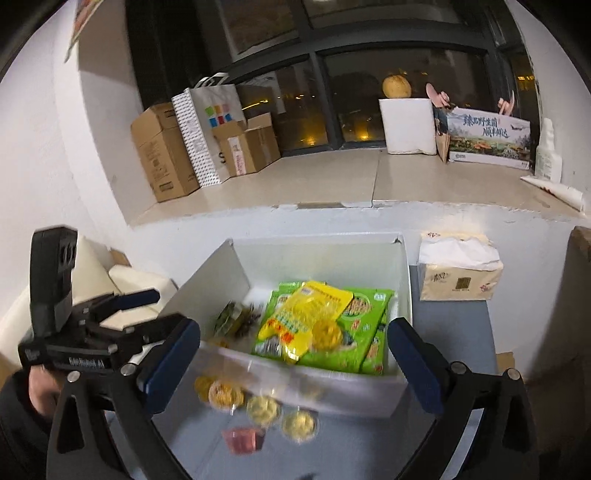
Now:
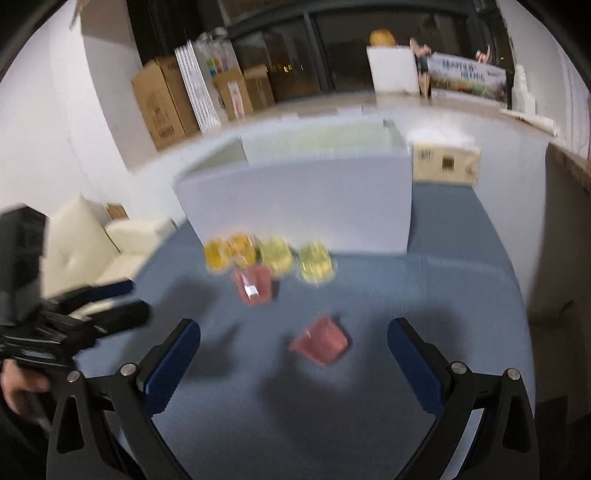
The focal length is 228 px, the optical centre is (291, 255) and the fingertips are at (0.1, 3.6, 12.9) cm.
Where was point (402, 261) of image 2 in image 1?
[386, 424]
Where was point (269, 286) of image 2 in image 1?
[253, 440]
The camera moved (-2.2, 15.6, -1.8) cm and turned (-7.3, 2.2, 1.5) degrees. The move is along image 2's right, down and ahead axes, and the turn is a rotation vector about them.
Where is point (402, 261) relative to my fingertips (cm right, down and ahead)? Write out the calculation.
Same point in image 1: (386, 424)
Lens distortion: too large to triangulate
Estimated depth ~ 23.1 cm
Right of the camera ~ 12.3 cm
Down from the camera ~ 0.6 cm
From the fingertips = (right, down, depth) - fingertips = (12.3, 0.6, 23.1) - (0.1, 3.6, 12.9) = (12.2, -3.0, 10.2) cm
If I closed now, would that point be between the fingertips? no
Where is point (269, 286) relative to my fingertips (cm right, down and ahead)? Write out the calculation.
Same point in image 1: (253, 440)
Lens distortion: too large to triangulate
Estimated depth ~ 21.4 cm
Right of the camera = (x - centre x) * depth / focal length = (269 - 291) * 21.4 / 228 = -2.1 cm
Down from the camera = (y - centre y) * depth / focal length = (286 - 255) * 21.4 / 228 = 2.9 cm
From the fingertips = (right, down, depth) - fingertips = (-2.1, 2.9, 21.4) - (0.1, 3.6, 12.9) = (-2.2, -0.7, 8.5) cm
If I closed now, would that point be between the fingertips? no
